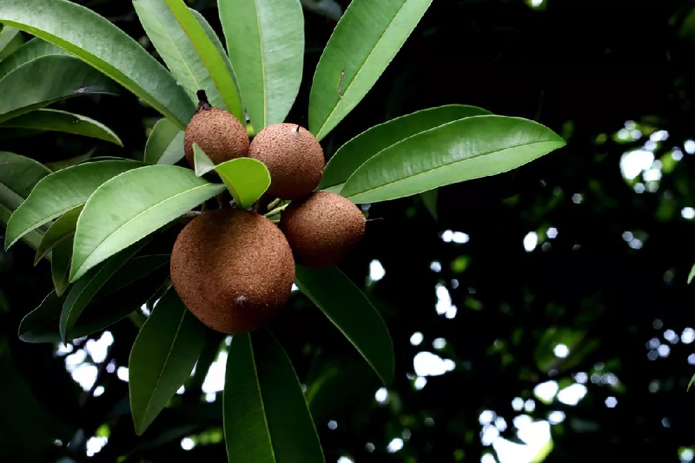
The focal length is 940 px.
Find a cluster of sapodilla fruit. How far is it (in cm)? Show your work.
Pixel: (248, 241)
Endpoints: (227, 333), (288, 124)
Size in the image = √((288 − 227)² + (333 − 124)²) = 218 px
Real size ≈ 10.4 cm
Depth = focal length × real size ÷ size in the image = 940 × 10.4 ÷ 218 = 44.8 cm
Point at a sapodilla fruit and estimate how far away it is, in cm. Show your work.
Pixel: (232, 270)
Endpoints: (192, 221), (272, 315)
Size in the image = √((272 − 192)² + (315 − 221)²) = 123 px
Real size ≈ 5.8 cm
Depth = focal length × real size ÷ size in the image = 940 × 5.8 ÷ 123 = 44.3 cm
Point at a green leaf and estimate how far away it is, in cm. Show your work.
Pixel: (451, 157)
Endpoints: (340, 190), (551, 130)
Size in the image = √((551 − 340)² + (190 − 130)²) = 219 px
Real size ≈ 11.3 cm
Depth = focal length × real size ÷ size in the image = 940 × 11.3 ÷ 219 = 48.5 cm
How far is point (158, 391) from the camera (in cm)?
51.9
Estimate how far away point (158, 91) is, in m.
0.492
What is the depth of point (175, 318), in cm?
52.4
